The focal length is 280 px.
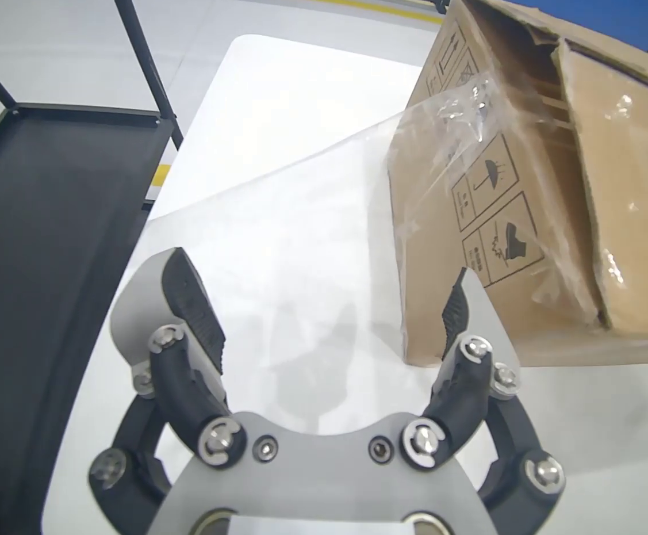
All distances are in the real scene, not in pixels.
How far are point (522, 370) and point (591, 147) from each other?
0.21 meters

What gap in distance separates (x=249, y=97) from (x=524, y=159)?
32.6 cm

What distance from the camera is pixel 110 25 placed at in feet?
4.18

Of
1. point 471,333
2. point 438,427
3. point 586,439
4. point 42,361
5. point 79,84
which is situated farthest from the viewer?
point 79,84

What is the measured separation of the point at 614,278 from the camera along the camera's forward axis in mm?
87

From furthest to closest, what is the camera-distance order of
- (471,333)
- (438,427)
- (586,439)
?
1. (586,439)
2. (471,333)
3. (438,427)

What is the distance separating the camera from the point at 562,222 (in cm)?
10.1

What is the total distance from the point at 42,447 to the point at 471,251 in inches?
21.24

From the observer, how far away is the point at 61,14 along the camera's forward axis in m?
1.27

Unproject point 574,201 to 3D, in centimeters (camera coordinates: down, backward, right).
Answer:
(-2.6, -10.4, 10.0)

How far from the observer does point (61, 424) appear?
345 millimetres

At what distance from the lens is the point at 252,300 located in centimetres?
23.6

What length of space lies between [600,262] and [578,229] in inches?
0.68

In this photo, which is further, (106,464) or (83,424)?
(83,424)

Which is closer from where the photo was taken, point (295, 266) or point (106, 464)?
point (106, 464)

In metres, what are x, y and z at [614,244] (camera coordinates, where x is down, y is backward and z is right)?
(-0.008, -0.089, 0.102)

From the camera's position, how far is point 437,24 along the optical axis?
1637 millimetres

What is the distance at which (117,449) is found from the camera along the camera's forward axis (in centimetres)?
6.8

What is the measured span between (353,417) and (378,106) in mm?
361

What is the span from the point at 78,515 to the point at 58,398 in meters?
0.28

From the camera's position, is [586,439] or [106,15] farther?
[106,15]

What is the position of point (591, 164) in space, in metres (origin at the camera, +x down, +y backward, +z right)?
(-0.038, -0.095, 0.100)

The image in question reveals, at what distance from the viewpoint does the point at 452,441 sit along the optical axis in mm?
63
